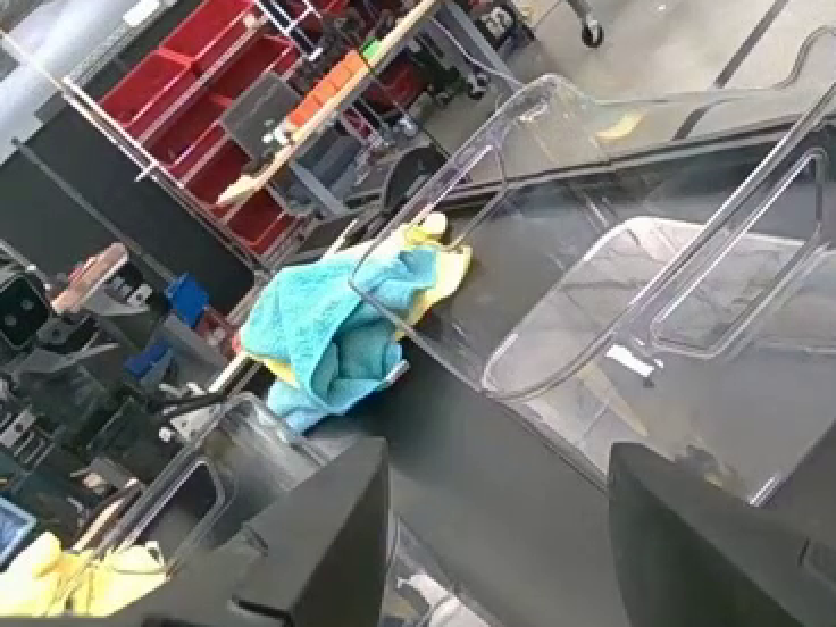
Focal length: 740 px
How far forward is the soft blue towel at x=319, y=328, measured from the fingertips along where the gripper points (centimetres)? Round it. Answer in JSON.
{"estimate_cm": 40}
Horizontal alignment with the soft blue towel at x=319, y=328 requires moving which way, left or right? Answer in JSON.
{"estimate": "left"}
